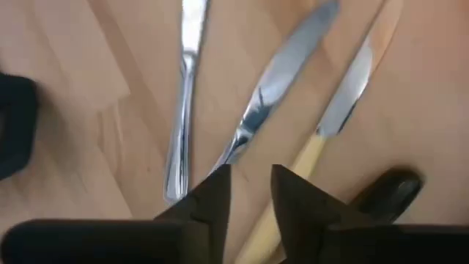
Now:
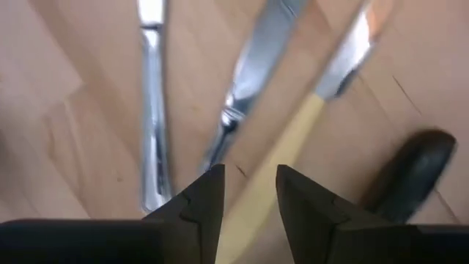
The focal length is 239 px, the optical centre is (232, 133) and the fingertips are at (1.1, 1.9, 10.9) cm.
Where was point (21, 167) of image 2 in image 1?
[77, 151]
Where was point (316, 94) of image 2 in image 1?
[319, 135]
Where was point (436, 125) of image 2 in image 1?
[411, 163]
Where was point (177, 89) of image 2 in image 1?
[202, 103]
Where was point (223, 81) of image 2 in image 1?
[240, 102]
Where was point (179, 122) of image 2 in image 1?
[200, 129]
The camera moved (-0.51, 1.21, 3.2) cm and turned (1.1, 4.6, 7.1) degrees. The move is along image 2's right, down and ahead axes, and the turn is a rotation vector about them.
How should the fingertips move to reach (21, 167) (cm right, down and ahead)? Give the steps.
Match in image 1: (77, 151)
Lens distortion: small
Without the rotation = (77, 151) rotated by (-1.1, -4.6, -7.1) degrees = (52, 178)
Disparity in x = 52 - 21 = 31 px
Pixels from centre = 52 - 232 = -180 px
Depth = (focal length * move right - pixels from centre * move ahead) / disparity = (239 * (-0.51) - (-180) * 3.2) / 31 = (-121.89 - (-576)) / 31 = 454.11 / 31 = 14.6 cm
Right of the camera ≈ -13.1 cm
Down from the camera ≈ 2.1 cm
From the fingertips = (right, down, depth) - fingertips = (-13.1, 2.1, 14.6) - (1.1, 1.9, 10.9) = (-14.2, 0.2, 3.7) cm
Would the fingertips close on that exact spot? no
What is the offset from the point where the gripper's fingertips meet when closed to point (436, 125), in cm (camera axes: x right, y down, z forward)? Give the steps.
Match in image 1: (411, 163)
Lens distortion: small
Without the rotation = (411, 163) rotated by (-1.1, -4.6, -7.1) degrees = (385, 146)
Disparity in x = 385 - 436 = -51 px
Pixels from centre = 385 - 232 = 153 px
Depth = (focal length * move right - pixels from centre * move ahead) / disparity = (239 * (-0.51) - 153 * 3.2) / (-51) = (-121.89 - 489.6) / (-51) = -611.49 / (-51) = 12.0 cm
Right of the camera ≈ 10.4 cm
Down from the camera ≈ -0.4 cm
From the fingertips = (right, down, depth) - fingertips = (10.4, -0.4, 12.0) - (1.1, 1.9, 10.9) = (9.3, -2.3, 1.1) cm
Would the fingertips close on that exact spot? no
